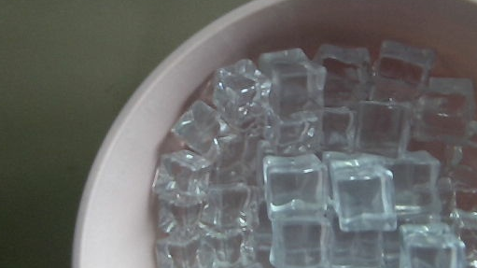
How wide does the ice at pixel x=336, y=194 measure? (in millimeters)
Roughly 25 mm.
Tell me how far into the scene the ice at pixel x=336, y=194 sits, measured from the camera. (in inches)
That's 7.0 in.
